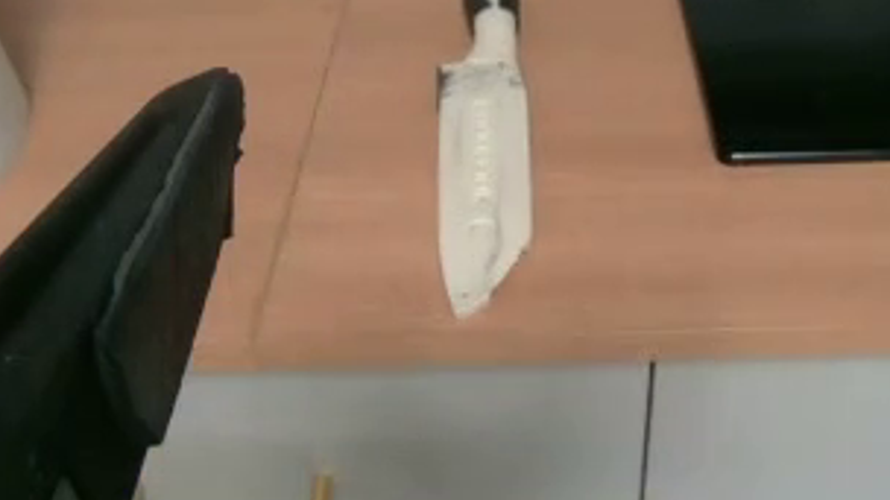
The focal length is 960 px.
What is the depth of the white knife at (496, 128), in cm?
44.7
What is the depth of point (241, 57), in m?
0.497
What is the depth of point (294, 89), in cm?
47.5
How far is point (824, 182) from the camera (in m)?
0.418
